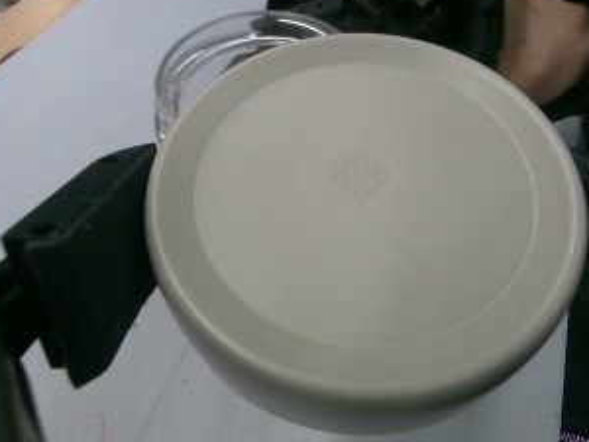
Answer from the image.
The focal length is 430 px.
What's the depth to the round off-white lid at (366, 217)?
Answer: About 76 millimeters from the camera.
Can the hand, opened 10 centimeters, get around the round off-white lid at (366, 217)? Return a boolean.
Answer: true
